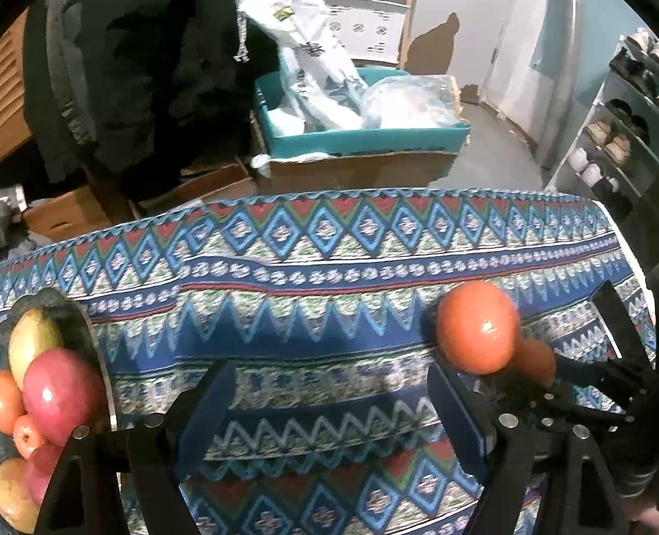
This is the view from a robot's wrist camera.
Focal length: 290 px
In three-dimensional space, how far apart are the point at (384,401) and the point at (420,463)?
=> approx. 5.2 centimeters
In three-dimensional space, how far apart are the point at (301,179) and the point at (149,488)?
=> approx. 42.1 centimeters
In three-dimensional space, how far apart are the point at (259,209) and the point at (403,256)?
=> approx. 12.6 centimeters
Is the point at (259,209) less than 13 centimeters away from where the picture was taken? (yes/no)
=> no
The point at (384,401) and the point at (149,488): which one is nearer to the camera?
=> the point at (149,488)
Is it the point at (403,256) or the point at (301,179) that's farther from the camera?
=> the point at (301,179)
